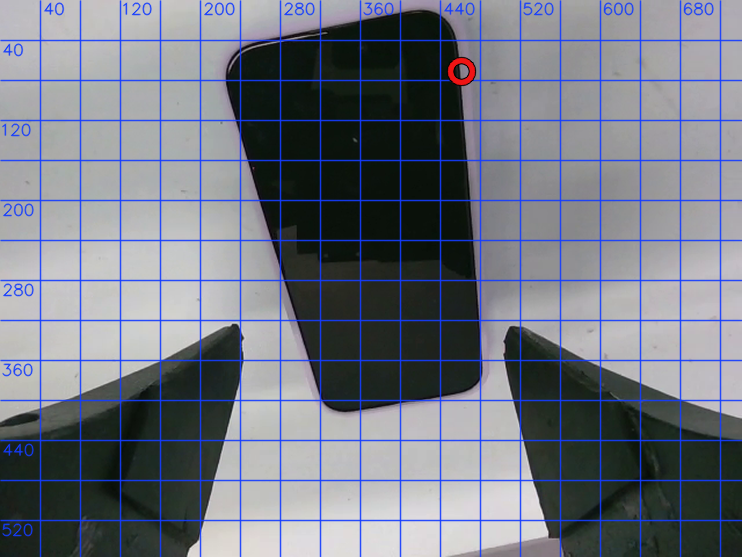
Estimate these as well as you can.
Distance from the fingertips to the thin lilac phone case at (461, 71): 9 centimetres.
